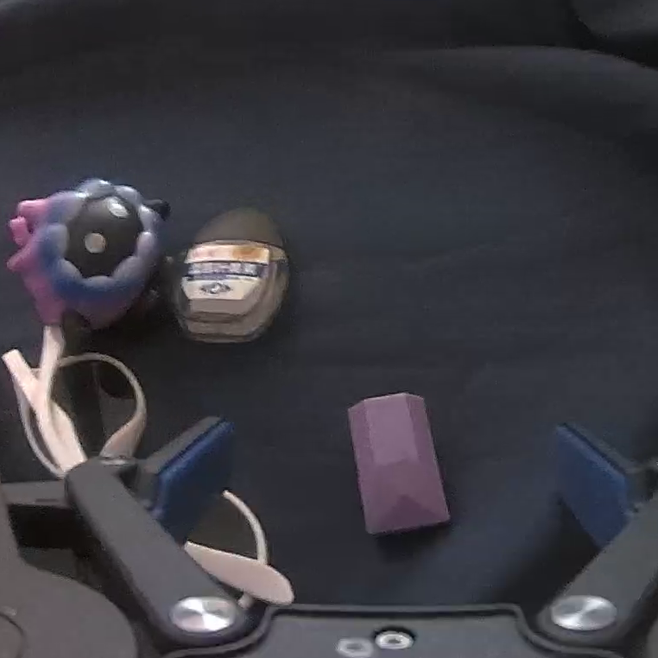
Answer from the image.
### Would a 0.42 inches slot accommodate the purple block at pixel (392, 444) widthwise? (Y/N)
N

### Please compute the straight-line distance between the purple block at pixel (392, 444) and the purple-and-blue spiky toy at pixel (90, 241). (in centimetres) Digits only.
11.0

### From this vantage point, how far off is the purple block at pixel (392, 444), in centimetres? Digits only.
16.8

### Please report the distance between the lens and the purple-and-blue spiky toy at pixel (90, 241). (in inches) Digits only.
7.2

